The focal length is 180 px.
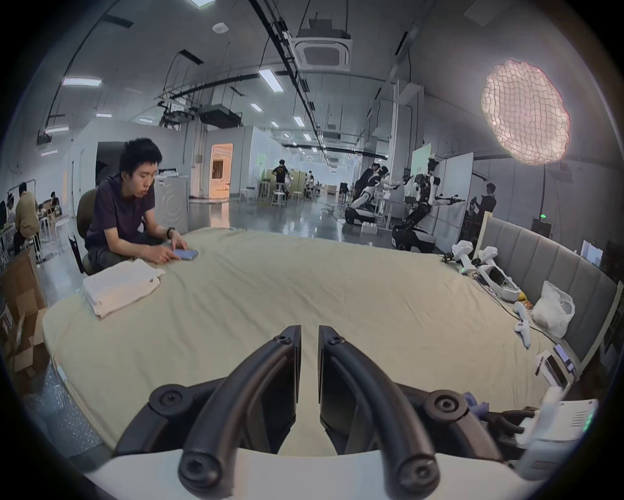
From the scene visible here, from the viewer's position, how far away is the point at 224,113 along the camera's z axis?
4.672 metres

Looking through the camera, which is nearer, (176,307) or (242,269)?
(176,307)

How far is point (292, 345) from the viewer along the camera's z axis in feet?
0.271

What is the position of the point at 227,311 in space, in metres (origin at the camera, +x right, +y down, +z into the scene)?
(-0.207, 0.148, 0.407)

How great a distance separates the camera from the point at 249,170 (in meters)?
6.075

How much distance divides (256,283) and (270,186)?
6378 millimetres

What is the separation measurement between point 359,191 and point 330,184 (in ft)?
9.315

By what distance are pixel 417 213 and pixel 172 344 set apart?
9.943ft

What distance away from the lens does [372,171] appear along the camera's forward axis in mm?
3846

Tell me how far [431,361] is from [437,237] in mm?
3437

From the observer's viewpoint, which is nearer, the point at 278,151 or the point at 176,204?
the point at 176,204

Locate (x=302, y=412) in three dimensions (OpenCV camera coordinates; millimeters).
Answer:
(-15, 246, 208)

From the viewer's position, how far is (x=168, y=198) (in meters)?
1.792

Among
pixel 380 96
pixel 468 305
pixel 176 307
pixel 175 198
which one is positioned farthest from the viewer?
pixel 380 96

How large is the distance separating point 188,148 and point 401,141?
7523 millimetres

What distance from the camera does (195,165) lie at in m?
5.611

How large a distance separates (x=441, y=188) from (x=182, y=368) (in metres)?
4.014

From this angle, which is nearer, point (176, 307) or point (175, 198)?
point (176, 307)

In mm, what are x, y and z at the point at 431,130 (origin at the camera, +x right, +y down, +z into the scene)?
(4380, -4397, 4887)

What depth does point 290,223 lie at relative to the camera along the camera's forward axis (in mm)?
3729

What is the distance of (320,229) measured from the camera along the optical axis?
11.458 feet

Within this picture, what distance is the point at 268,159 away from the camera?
6.560 metres

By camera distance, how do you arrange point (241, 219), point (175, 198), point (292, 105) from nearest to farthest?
point (175, 198) < point (241, 219) < point (292, 105)
